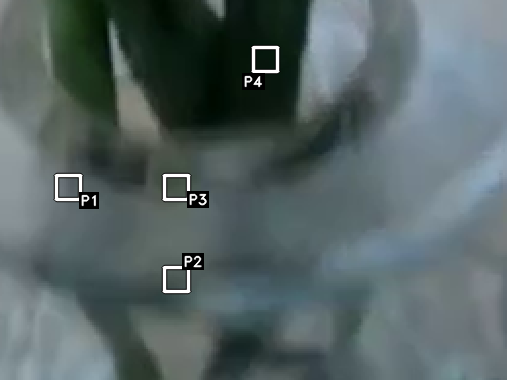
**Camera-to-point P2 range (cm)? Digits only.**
8

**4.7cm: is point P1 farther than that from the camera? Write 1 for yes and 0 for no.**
1

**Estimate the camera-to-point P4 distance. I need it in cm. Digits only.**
8

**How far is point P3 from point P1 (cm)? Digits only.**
1

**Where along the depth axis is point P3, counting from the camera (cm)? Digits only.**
8

